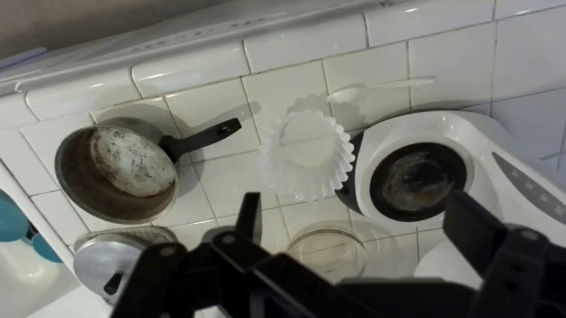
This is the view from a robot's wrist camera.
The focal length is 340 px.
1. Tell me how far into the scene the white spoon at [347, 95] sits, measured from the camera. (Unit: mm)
470 millimetres.
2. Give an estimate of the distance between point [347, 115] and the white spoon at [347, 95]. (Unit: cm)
3.0 centimetres.
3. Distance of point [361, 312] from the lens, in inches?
2.9 inches.
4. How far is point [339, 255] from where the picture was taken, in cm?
62.3 centimetres.
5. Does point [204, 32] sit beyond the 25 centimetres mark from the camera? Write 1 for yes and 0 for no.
1
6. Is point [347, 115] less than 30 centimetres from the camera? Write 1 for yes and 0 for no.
0
